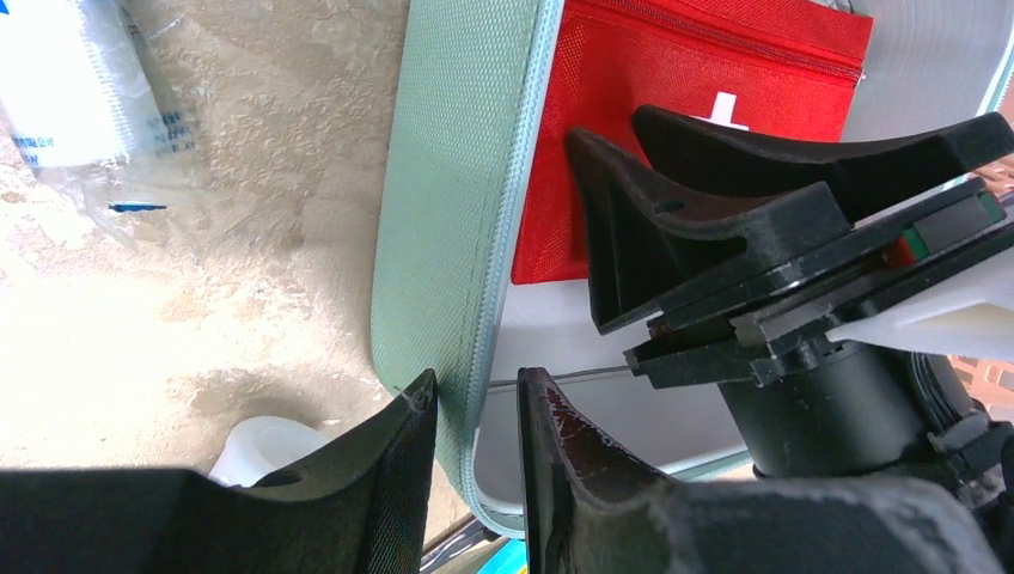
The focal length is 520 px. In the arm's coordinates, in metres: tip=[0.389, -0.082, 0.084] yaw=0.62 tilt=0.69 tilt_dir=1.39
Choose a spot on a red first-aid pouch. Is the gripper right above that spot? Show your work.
Red first-aid pouch: pixel (747, 65)
Where the gripper would land: (402, 297)
Gap right in the picture ≈ 0.154 m
Gap up in the picture ≈ 0.090 m
Picture right, in the arm's axes = (cos(yaw), sin(yaw)) = (cos(0.62), sin(0.62)) = (0.814, 0.581)
Picture up, in the arm's axes = (-sin(yaw), cos(yaw)) = (-0.581, 0.814)
Move = gap right · picture right + gap up · picture up = 0.154 · (0.814, 0.581) + 0.090 · (-0.581, 0.814) = (0.073, 0.163) m
New position = tip + move = (0.389, -0.082) + (0.073, 0.163) = (0.462, 0.081) m
Length of the move = √(0.073² + 0.163²) = 0.179 m
Lined up (within 0.02 m)? 0.179 ≥ 0.02, so no
